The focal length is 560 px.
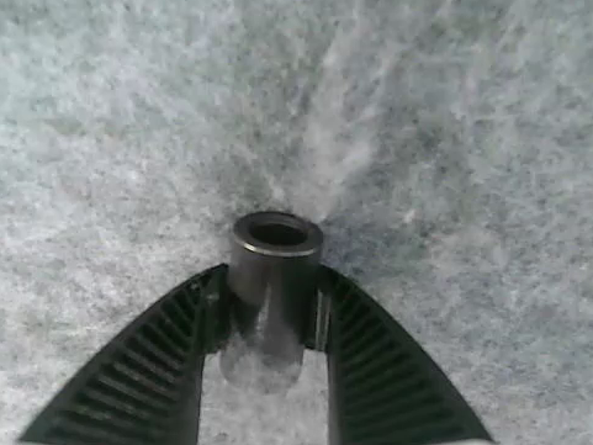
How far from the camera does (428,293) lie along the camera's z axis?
0.130m

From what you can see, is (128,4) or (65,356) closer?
(128,4)

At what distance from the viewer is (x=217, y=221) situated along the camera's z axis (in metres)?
0.124

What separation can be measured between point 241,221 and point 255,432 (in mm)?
64

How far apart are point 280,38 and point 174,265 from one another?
0.057 metres

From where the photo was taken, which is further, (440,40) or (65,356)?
(65,356)

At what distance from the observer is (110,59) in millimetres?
108

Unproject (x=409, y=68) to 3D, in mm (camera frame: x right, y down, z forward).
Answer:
(22, -30, 106)

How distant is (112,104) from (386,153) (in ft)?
0.187

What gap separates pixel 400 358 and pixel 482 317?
40 mm

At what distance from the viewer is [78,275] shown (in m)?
0.131

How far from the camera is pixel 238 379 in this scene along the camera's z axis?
0.122 m

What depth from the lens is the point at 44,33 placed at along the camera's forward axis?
4.19 inches

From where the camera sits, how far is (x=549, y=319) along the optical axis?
0.431ft

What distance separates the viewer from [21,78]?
0.363 feet

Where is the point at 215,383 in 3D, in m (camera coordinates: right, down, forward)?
(-0.021, 0.041, 0.144)

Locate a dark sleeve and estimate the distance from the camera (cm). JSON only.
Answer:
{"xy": [275, 253], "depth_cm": 10.5}
